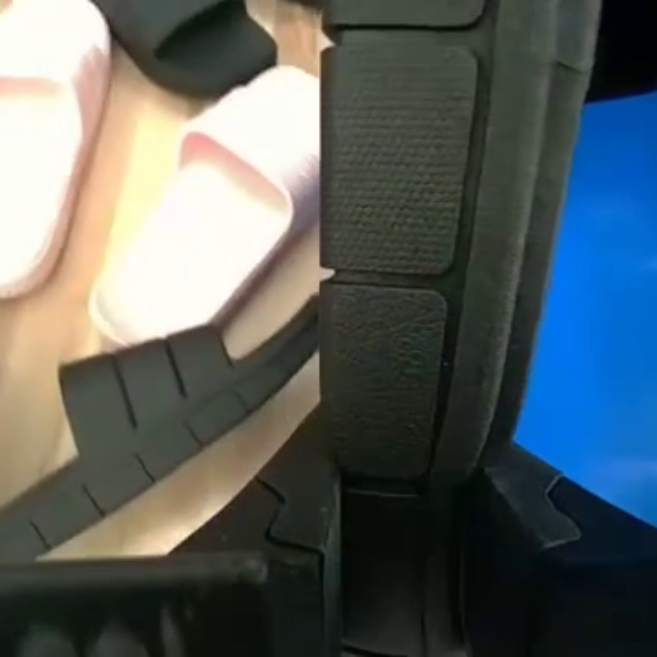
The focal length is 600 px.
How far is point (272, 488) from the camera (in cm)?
7.1
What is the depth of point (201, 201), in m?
0.422
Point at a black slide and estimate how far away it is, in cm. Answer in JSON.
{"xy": [196, 44], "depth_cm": 46.8}
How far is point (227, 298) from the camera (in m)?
0.395
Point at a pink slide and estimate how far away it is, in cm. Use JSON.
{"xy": [17, 84], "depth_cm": 43.8}
